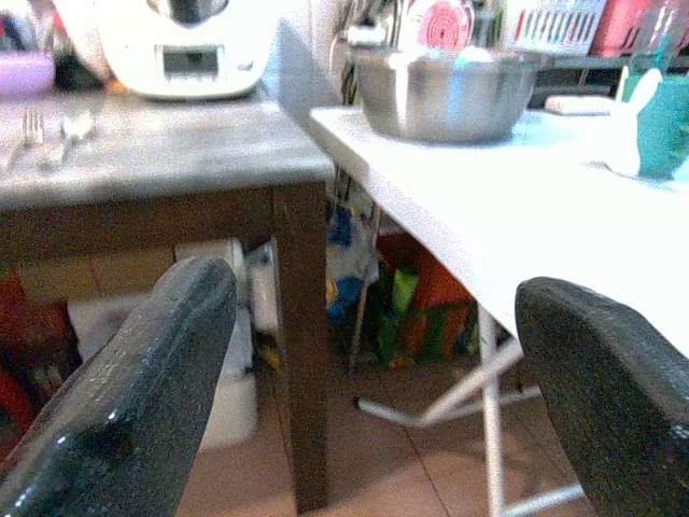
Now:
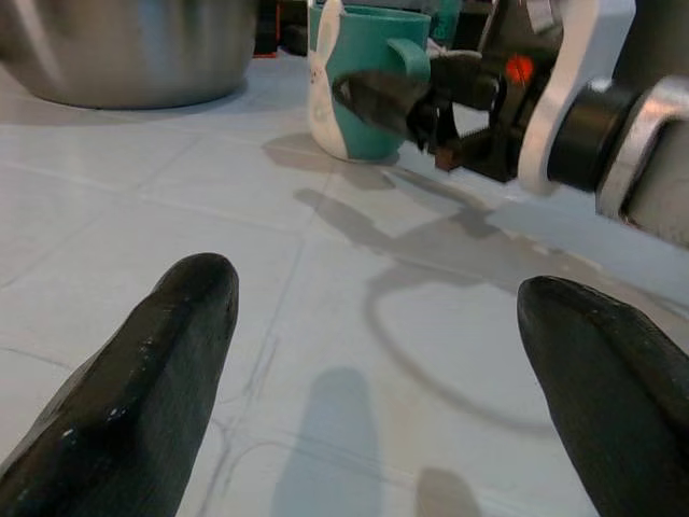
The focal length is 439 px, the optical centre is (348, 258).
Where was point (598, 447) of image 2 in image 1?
on the gripper
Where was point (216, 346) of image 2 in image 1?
on the gripper
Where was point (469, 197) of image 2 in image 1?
out of view
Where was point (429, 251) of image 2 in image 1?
out of view
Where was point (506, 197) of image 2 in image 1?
out of view
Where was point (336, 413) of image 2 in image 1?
out of view
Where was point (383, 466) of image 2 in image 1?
out of view
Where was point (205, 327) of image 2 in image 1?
on the gripper
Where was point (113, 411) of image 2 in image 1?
on the gripper
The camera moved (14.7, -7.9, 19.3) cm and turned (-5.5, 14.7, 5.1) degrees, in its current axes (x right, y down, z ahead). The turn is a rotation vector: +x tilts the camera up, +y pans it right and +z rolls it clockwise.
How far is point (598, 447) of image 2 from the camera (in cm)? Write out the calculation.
In image 1: it moves with the camera, so can't triangulate
Depth: about 7.2 cm
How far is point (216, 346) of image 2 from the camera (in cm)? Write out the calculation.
In image 1: it moves with the camera, so can't triangulate
Depth: about 8.7 cm
